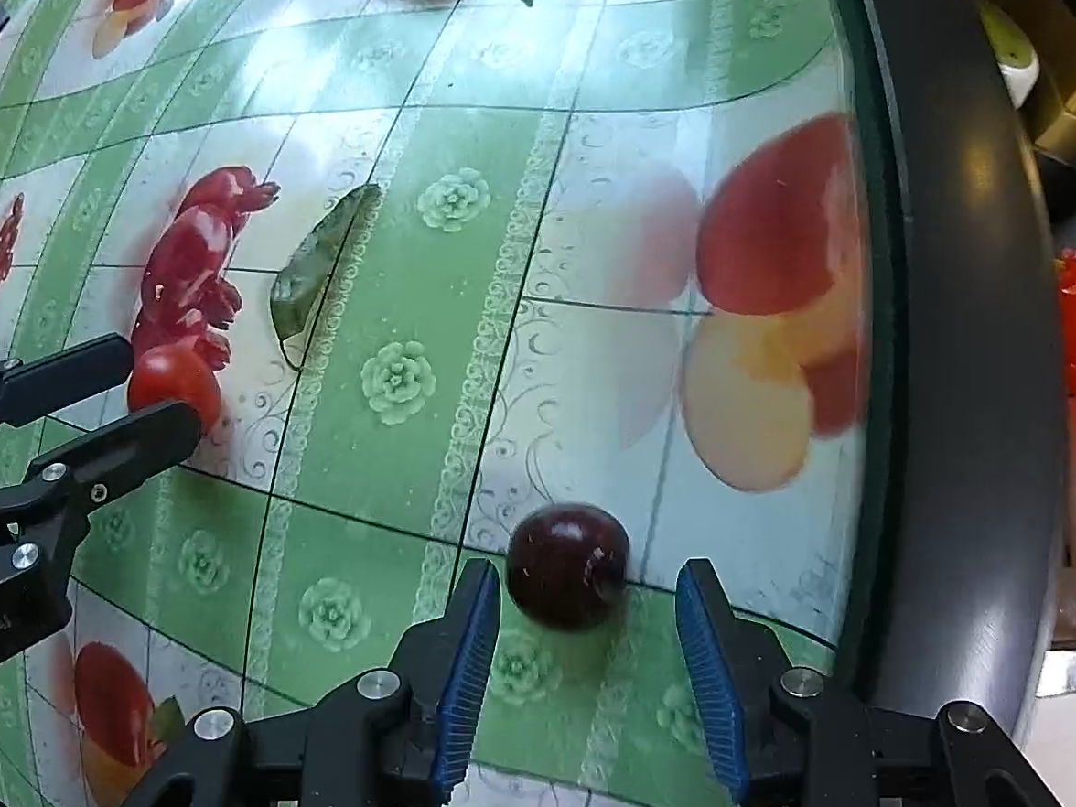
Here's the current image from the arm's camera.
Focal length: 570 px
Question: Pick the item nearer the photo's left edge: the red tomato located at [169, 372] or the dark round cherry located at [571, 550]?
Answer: the red tomato

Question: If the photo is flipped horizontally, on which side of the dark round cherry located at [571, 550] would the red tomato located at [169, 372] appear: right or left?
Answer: right

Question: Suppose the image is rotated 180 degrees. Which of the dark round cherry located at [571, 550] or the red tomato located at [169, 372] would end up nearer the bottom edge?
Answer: the red tomato

